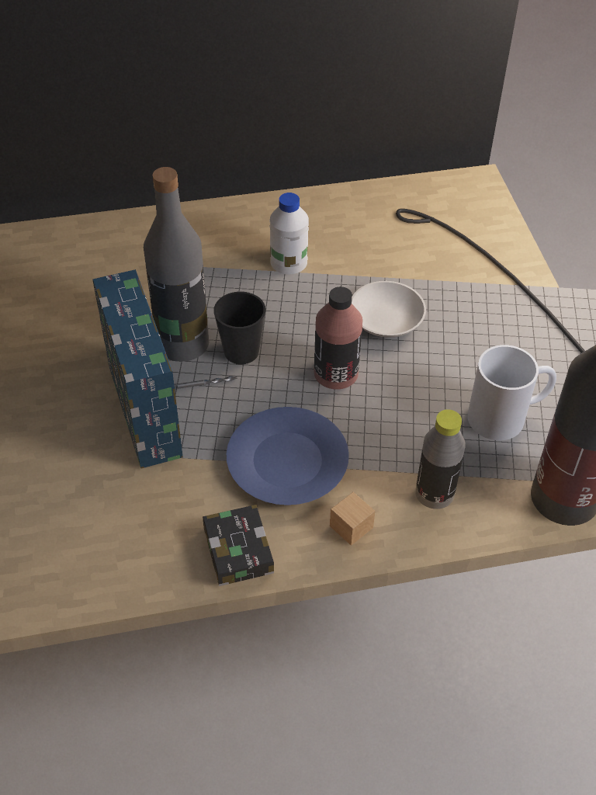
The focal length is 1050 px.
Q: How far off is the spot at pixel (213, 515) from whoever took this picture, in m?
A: 1.29 m
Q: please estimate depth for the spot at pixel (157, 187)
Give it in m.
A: 1.29 m
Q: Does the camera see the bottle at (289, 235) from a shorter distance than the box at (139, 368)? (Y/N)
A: N
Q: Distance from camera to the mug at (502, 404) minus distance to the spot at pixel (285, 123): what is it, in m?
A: -0.35 m
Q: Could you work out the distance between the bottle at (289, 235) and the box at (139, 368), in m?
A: 0.40 m
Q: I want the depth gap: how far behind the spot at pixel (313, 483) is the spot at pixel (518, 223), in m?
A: 0.35 m
